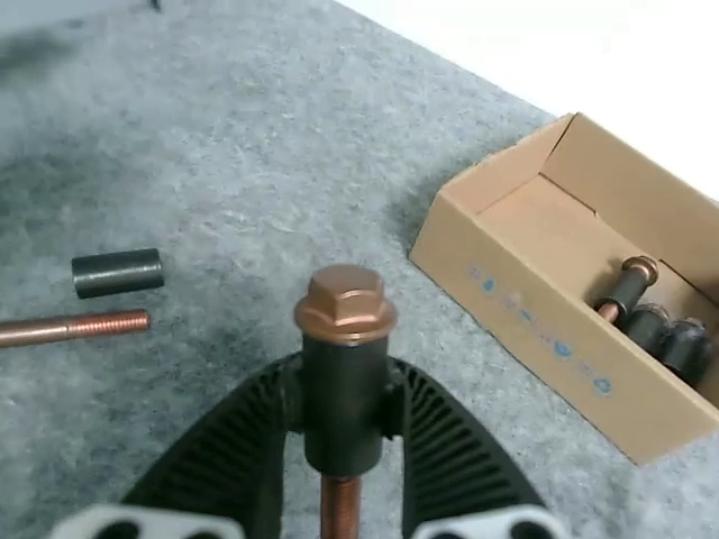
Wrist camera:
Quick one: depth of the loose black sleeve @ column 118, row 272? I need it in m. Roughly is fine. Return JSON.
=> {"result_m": 0.22}
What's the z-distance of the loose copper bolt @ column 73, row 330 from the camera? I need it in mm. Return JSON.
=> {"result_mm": 203}
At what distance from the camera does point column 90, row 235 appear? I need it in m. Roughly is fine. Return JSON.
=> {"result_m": 0.24}
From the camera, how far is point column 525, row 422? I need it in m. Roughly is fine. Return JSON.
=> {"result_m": 0.23}
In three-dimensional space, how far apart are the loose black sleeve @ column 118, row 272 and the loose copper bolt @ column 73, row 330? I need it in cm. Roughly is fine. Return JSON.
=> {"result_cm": 3}
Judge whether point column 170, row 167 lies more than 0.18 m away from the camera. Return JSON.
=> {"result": true}
